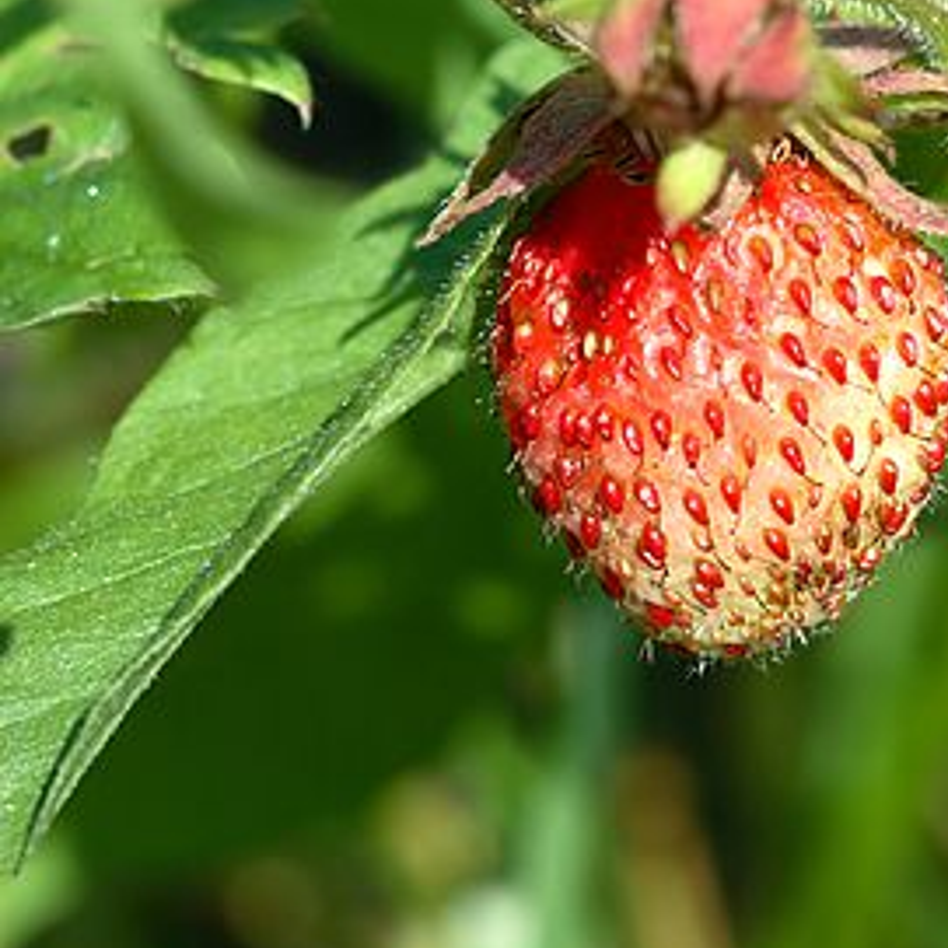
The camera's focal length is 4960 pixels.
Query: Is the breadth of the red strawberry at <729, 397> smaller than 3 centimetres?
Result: yes
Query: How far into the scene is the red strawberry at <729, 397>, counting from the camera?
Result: Looks like 17.2 centimetres.
